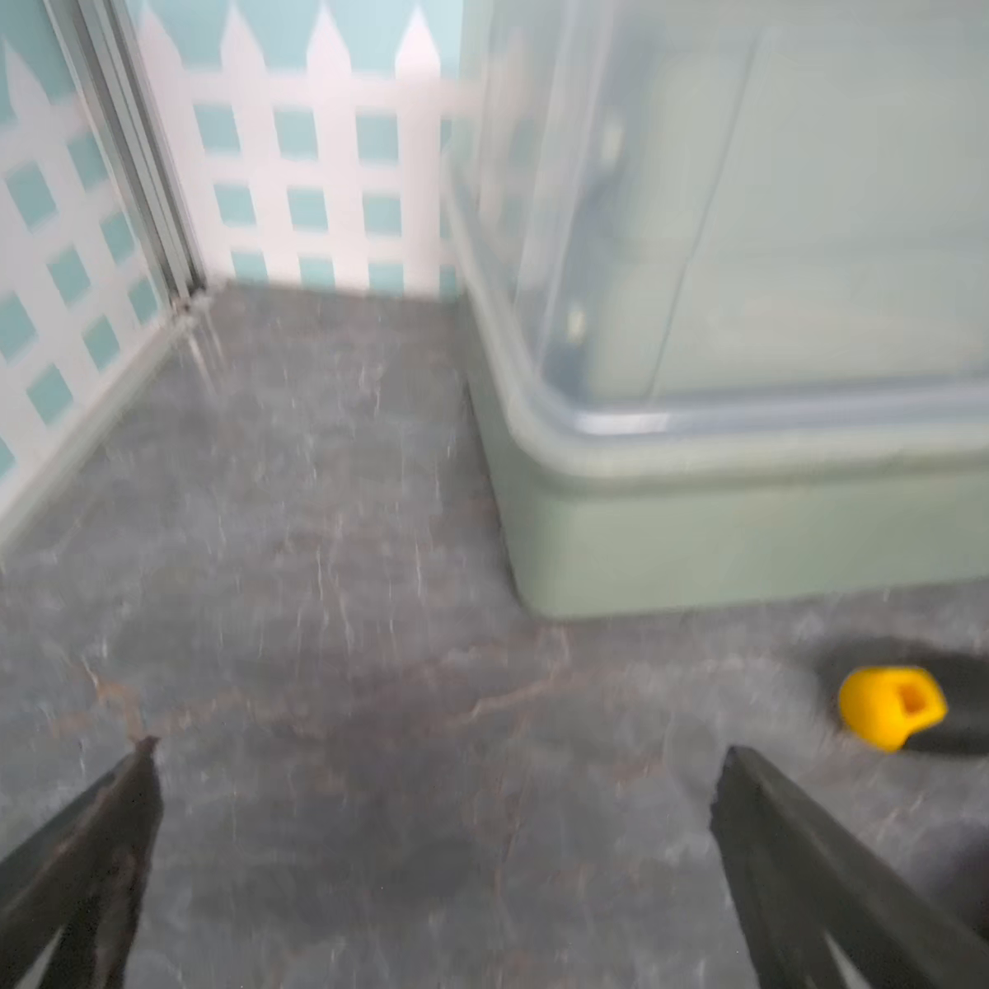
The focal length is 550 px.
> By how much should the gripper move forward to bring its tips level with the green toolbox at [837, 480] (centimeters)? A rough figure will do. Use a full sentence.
Looking down the gripper's axis, the fingertips are behind the green toolbox at [837, 480] by 8 centimeters.
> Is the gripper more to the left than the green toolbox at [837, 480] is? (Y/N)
Y
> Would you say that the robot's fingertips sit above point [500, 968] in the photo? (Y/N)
Y.
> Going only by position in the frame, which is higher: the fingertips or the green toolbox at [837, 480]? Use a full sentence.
The green toolbox at [837, 480] is higher in the frame.
